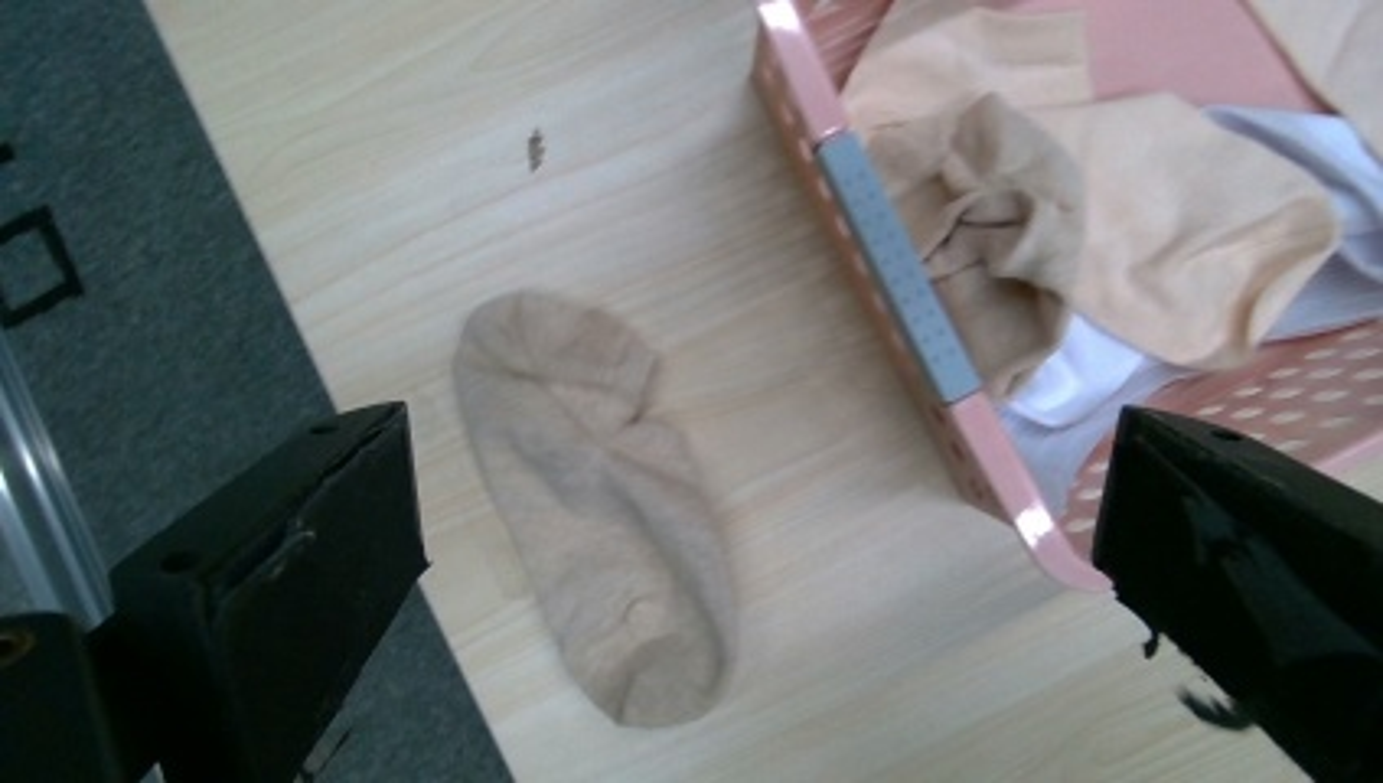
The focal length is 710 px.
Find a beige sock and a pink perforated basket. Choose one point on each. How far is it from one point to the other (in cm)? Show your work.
Beige sock: at (588, 468), depth: about 27.2 cm
Pink perforated basket: at (1303, 399), depth: about 23.0 cm
Offset across the image: about 24.2 cm
Depth offset = 27.2 - 23.0 = 4.2 cm
Straight-line distance = sqrt(offset across the image^2 + depth offset^2) = sqrt(24.2^2 + 4.2^2) = 24.6 cm
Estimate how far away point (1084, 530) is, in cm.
21.8
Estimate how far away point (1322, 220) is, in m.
0.24
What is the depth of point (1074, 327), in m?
0.26
